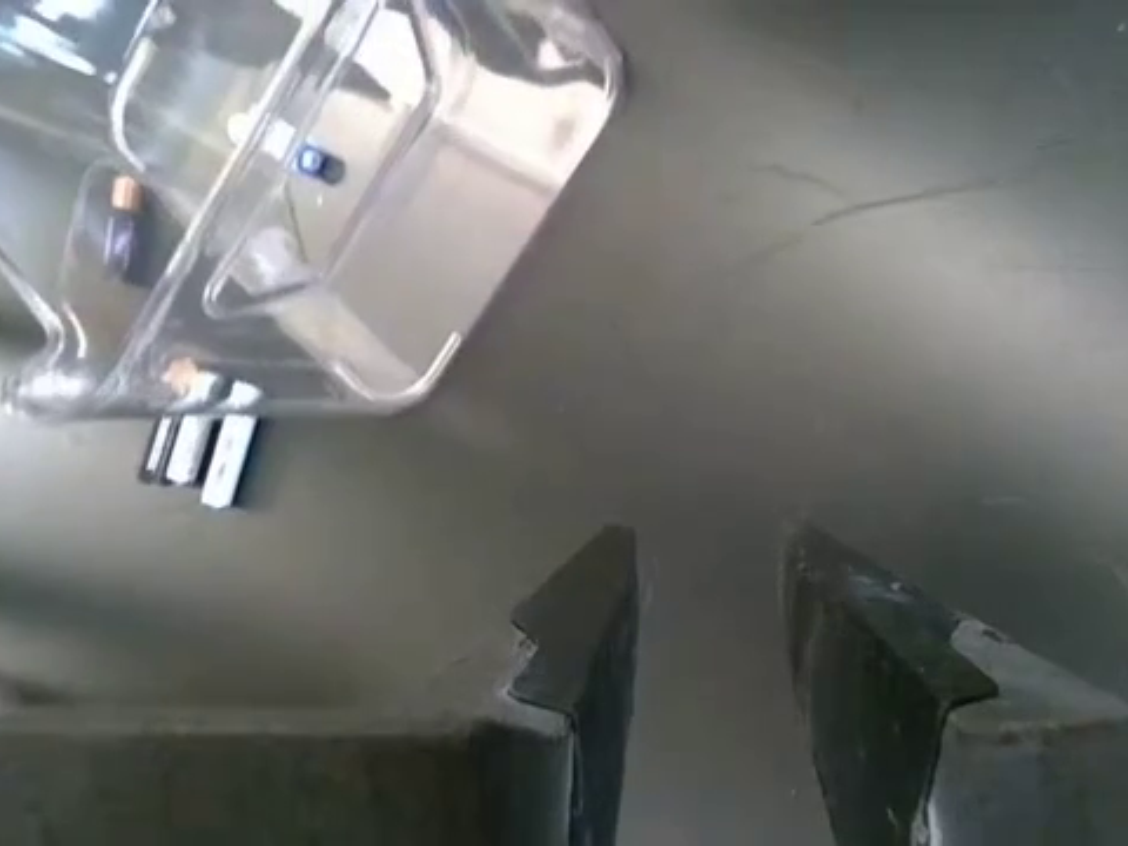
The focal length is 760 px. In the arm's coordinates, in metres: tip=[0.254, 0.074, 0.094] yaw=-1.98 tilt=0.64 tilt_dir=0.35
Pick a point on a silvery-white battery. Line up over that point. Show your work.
Silvery-white battery: pixel (233, 454)
Where the gripper would land: (845, 536)
Gap right in the picture ~ -0.217 m
Gap up in the picture ~ 0.025 m
Picture right, in the arm's axes = (cos(yaw), sin(yaw)) = (cos(-1.98), sin(-1.98)) = (-0.398, -0.917)
Picture up, in the arm's axes = (-sin(yaw), cos(yaw)) = (0.917, -0.398)
Move = gap right * picture right + gap up * picture up = -0.217 * (-0.398, -0.917) + 0.025 * (0.917, -0.398) = (0.109, 0.189) m
Goal = tip + move = (0.254, 0.074) + (0.109, 0.189) = (0.363, 0.263) m
Distance to move = sqrt(0.109**2 + 0.189**2) = 0.218 m
Already lined up (within 0.02 m)? 0.218 >= 0.02, so no
